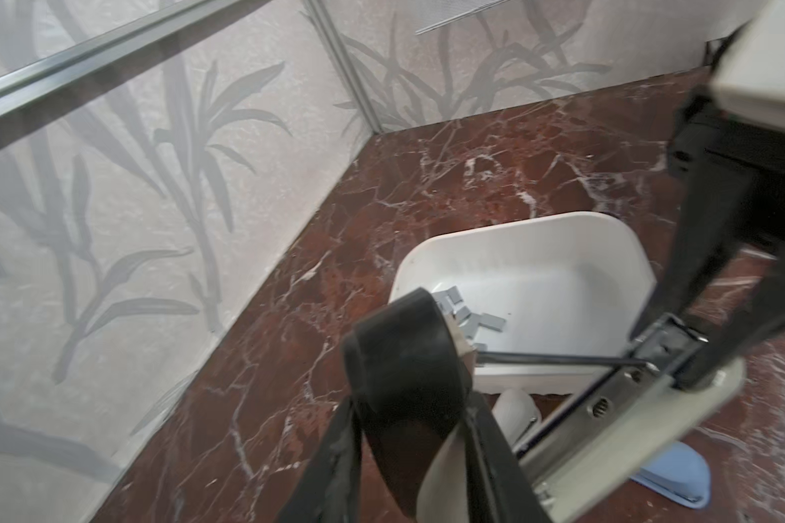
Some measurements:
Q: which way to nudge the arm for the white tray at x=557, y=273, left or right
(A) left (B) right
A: B
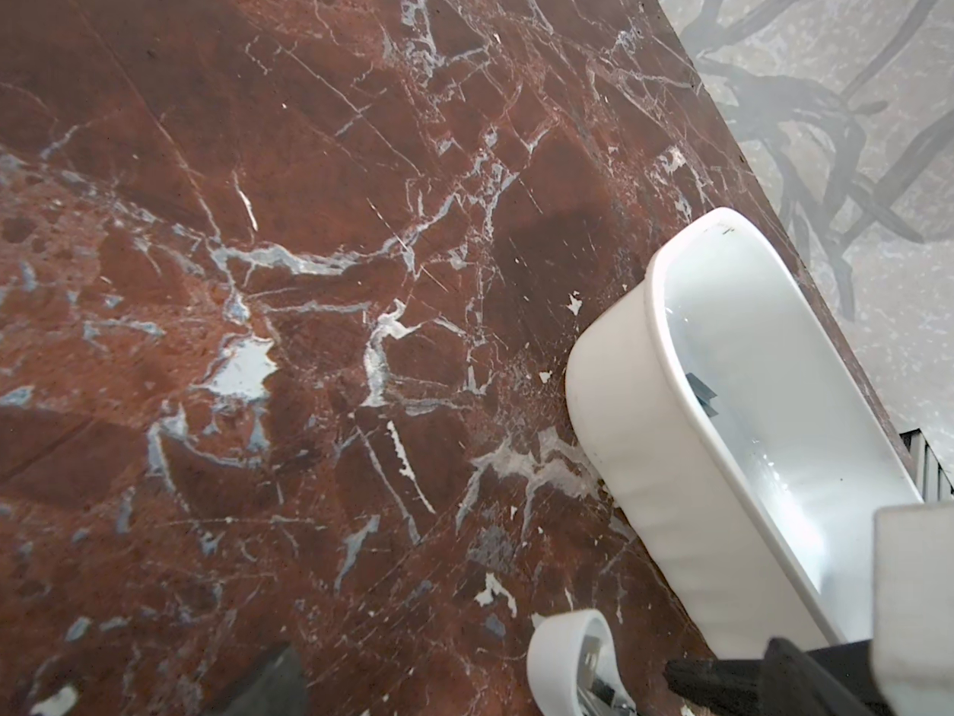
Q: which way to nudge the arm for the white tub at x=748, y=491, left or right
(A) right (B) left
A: A
